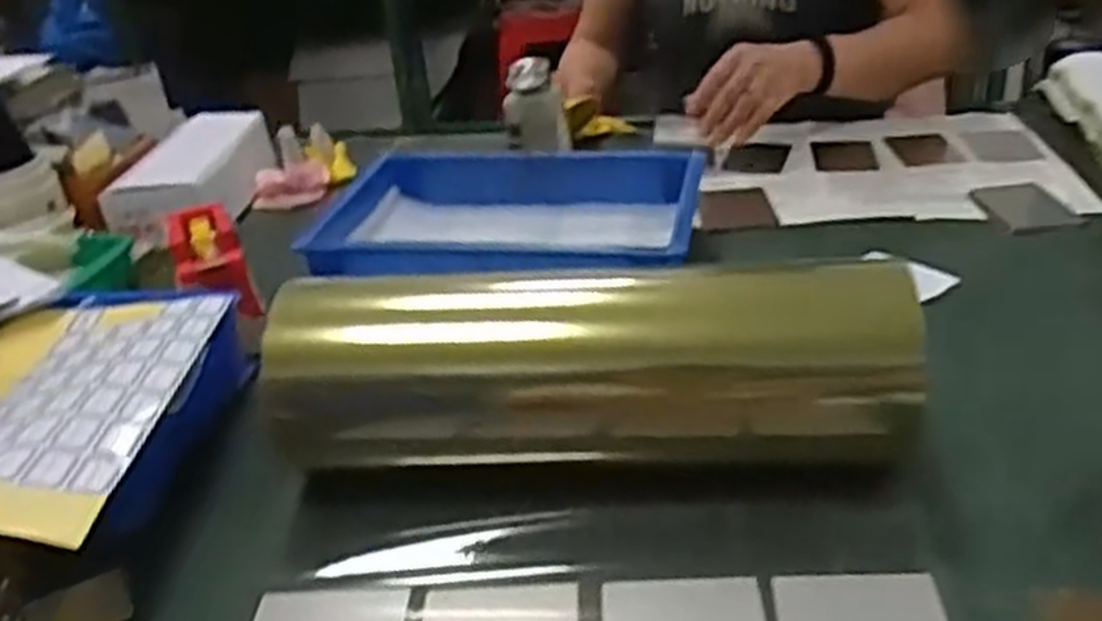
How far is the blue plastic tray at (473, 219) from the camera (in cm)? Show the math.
Opposite edges: (303, 235), (692, 232)
Physical size ≈ 32.7 cm
Apparent size = √((692 − 303)² + (235 − 232)²) = 389 px
Focal length ≈ 1030 px
Distance from the camera = focal length × physical size / apparent size = 1030 × 32.7 / 389 = 86.6 cm
